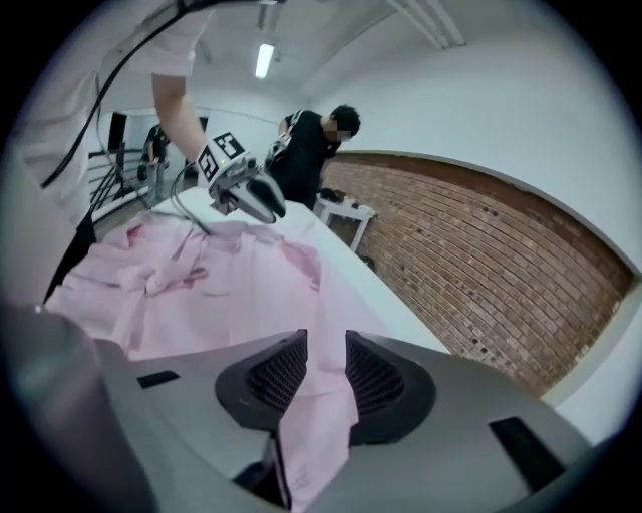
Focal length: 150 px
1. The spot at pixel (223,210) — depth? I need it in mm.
Depth: 296 mm.
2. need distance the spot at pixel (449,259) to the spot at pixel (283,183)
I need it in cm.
I'd say 138.1 cm.
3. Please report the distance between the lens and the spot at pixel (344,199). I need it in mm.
1731 mm or so.
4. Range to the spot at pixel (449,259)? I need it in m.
Around 0.913 m.
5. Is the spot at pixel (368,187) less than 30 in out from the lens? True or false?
False
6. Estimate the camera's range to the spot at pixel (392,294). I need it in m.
0.282 m or so.
